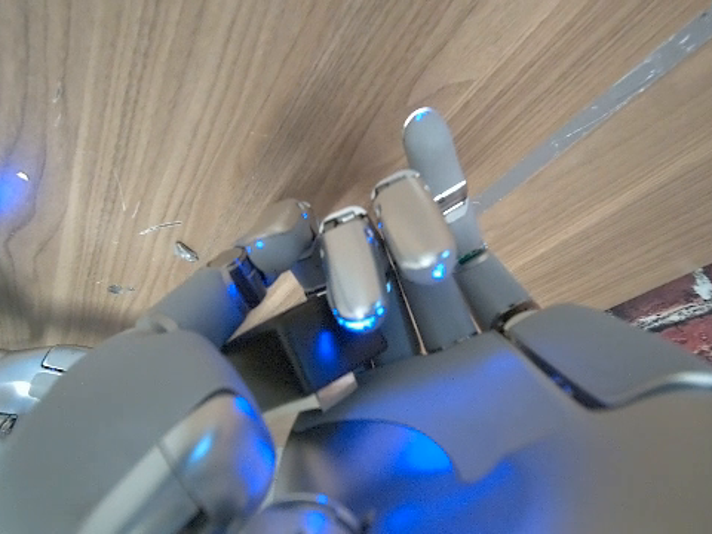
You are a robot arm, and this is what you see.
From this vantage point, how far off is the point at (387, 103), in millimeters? Roughly 198mm.
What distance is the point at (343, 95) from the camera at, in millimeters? Roughly 194mm.
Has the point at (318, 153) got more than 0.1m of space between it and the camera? Yes.
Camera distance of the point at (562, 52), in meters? Roughly 0.184m.
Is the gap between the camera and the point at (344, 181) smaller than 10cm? No.
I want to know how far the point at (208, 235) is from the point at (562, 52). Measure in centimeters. Roughly 26.2cm.
